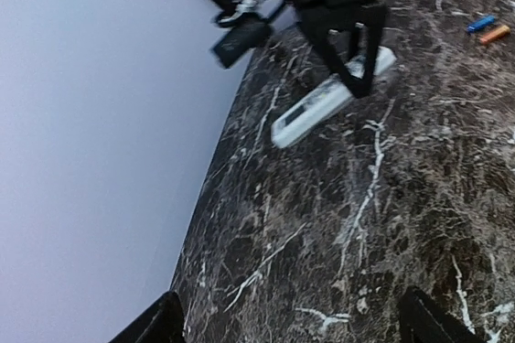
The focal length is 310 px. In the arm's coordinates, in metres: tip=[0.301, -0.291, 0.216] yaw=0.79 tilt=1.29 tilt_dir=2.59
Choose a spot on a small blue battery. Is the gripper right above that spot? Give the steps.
Small blue battery: pixel (487, 21)
Going straight down, the gripper lands at: (440, 341)
Error right in the picture ≈ 0.195 m
Error up in the picture ≈ 0.318 m
Picture right, in the arm's axes = (cos(yaw), sin(yaw)) = (cos(0.79), sin(0.79)) = (0.704, 0.710)
Picture up, in the arm's axes = (-sin(yaw), cos(yaw)) = (-0.710, 0.704)
Move = error right · picture right + error up · picture up = 0.195 · (0.704, 0.710) + 0.318 · (-0.710, 0.704) = (-0.088, 0.362) m
Target = tip + move = (0.301, -0.291) + (-0.088, 0.362) = (0.213, 0.071) m
Distance to move = √((-0.088)² + 0.362²) = 0.373 m
Lined up (within 0.02 m)? 0.373 ≥ 0.02, so no
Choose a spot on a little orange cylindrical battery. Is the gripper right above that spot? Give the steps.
Little orange cylindrical battery: pixel (503, 30)
Going straight down, the gripper lands at: (440, 341)
Error right in the picture ≈ 0.200 m
Error up in the picture ≈ 0.285 m
Picture right, in the arm's axes = (cos(yaw), sin(yaw)) = (cos(0.79), sin(0.79)) = (0.704, 0.710)
Picture up, in the arm's axes = (-sin(yaw), cos(yaw)) = (-0.710, 0.704)
Move = error right · picture right + error up · picture up = 0.200 · (0.704, 0.710) + 0.285 · (-0.710, 0.704) = (-0.062, 0.343) m
Target = tip + move = (0.301, -0.291) + (-0.062, 0.343) = (0.239, 0.052) m
Distance to move = √((-0.062)² + 0.343²) = 0.349 m
Lined up (within 0.02 m)? 0.349 ≥ 0.02, so no
